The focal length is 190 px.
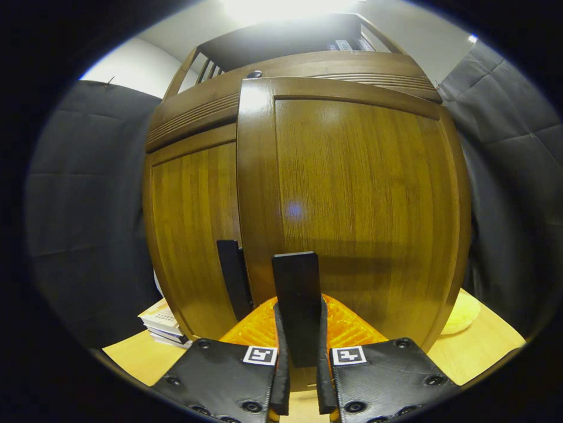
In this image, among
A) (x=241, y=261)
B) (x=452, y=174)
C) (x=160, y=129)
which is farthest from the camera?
(x=160, y=129)

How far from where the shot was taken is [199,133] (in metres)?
0.27

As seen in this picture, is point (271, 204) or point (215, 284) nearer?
point (271, 204)

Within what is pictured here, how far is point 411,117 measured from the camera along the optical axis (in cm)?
14.3

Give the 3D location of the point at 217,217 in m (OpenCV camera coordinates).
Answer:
(-0.093, 0.010, 0.263)

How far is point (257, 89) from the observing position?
0.15 m

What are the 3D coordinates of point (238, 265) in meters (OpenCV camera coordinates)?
(-0.058, 0.079, 0.231)

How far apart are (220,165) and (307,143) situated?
0.15 m

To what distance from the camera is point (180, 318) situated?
33.9 cm

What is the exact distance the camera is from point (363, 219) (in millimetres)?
164

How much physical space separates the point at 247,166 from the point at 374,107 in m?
0.15

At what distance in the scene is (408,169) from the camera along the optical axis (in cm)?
15.4

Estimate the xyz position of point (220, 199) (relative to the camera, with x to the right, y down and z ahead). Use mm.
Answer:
(-88, -20, 260)

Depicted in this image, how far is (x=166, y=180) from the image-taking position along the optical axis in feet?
0.95

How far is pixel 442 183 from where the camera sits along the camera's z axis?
0.15 m

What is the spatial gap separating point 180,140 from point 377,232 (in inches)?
13.70

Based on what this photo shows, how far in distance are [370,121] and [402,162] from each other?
0.186 ft

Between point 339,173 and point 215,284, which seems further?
point 215,284

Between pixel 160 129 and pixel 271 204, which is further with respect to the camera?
pixel 160 129

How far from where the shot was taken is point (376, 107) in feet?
0.48

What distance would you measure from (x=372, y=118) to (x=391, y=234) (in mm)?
137

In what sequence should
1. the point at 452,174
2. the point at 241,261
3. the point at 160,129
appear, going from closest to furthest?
the point at 452,174 < the point at 241,261 < the point at 160,129

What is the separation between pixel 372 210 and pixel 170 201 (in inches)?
12.19
